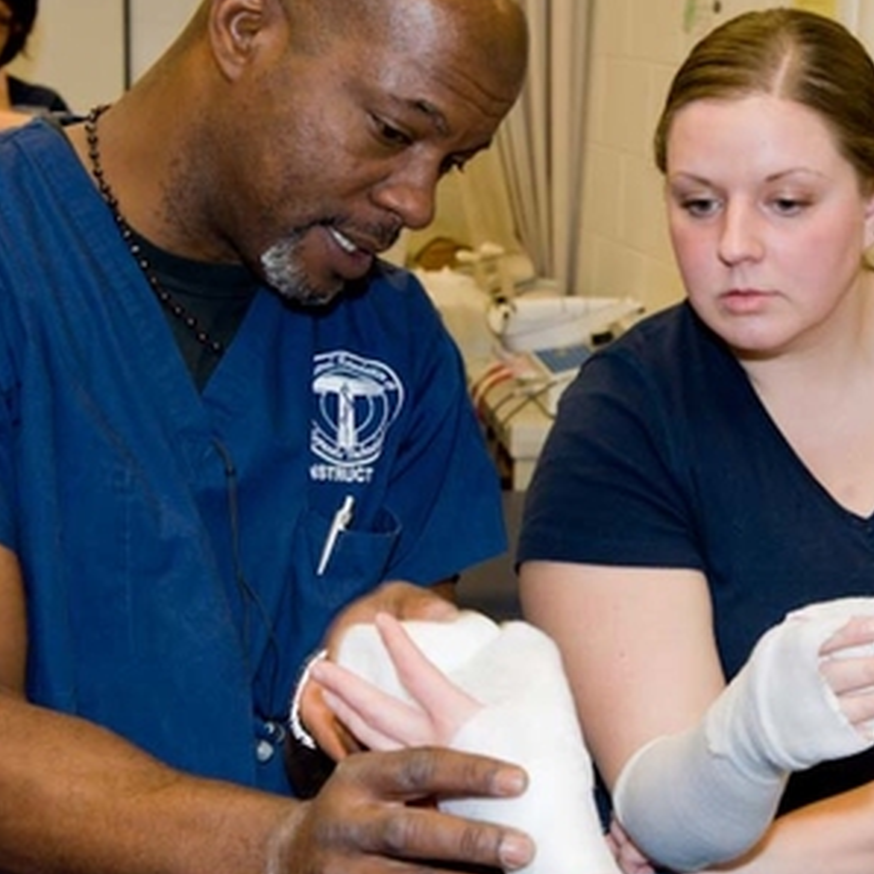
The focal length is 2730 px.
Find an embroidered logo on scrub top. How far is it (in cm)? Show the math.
Location: (353, 415)
Endpoints: (341, 479), (362, 359)
Apparent span = √((362 − 341)² + (479 − 359)²) = 122 px
True span ≈ 8.2 cm
Depth = focal length × true span / apparent span = 2730 × 8.2 / 122 = 183.5 cm
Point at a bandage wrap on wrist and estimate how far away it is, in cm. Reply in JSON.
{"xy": [517, 740], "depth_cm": 142.1}
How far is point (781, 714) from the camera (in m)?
1.43
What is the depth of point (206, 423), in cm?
171.7
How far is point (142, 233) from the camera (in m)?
1.74
